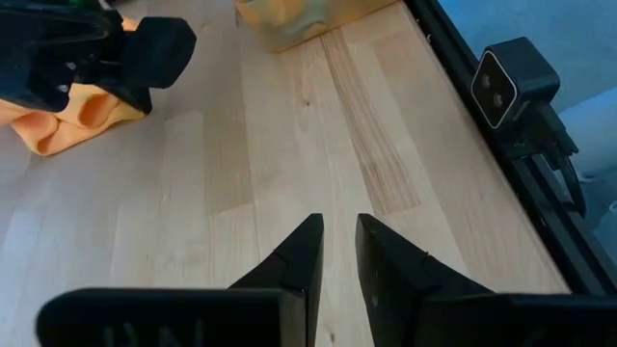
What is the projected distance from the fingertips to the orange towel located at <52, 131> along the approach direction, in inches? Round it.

11 in.

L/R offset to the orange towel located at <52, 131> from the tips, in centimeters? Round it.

Left 33 cm.

